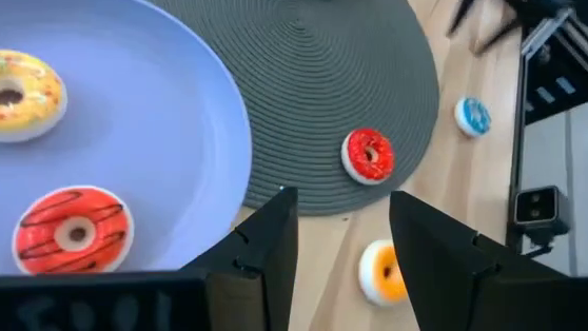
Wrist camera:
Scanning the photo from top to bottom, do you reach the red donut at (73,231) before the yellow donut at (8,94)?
no
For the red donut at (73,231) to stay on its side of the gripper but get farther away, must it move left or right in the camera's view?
left
